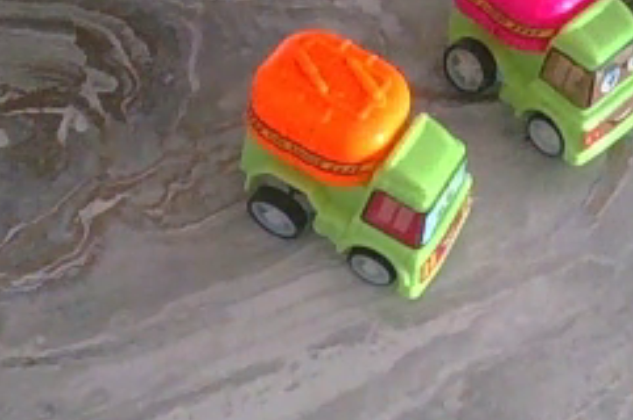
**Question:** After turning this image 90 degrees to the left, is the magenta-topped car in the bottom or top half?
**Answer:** top

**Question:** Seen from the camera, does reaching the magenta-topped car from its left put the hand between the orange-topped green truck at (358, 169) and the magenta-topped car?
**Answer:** yes

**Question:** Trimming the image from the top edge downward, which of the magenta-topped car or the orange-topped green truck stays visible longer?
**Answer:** the orange-topped green truck

